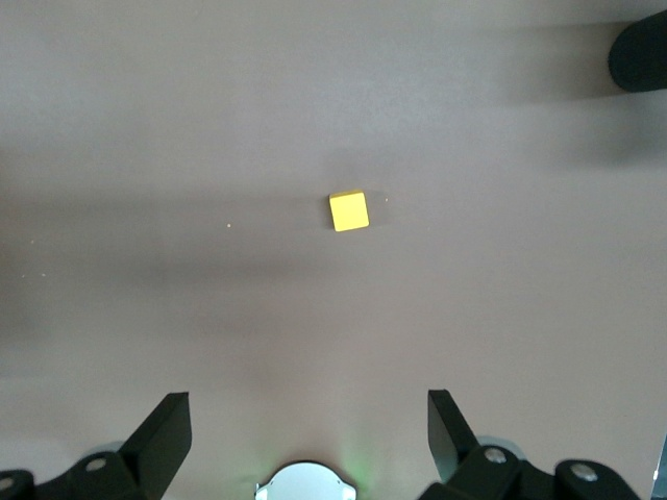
Of the two, the spot at pixel 332,466 and the spot at pixel 496,91, which one is farther back?
A: the spot at pixel 332,466
B: the spot at pixel 496,91
Answer: A
What is the true 3D distance from the spot at pixel 81,431 to the spot at pixel 496,91?
A: 0.55 m
B: 0.91 m
C: 0.33 m
D: 0.20 m
Answer: B
Which of the two, the spot at pixel 67,483 or the spot at pixel 239,248, is further from the camera?
A: the spot at pixel 67,483
B: the spot at pixel 239,248
Answer: B
Which is more close to camera, the spot at pixel 81,431 or the spot at pixel 108,213?
A: the spot at pixel 81,431
B: the spot at pixel 108,213
Answer: B
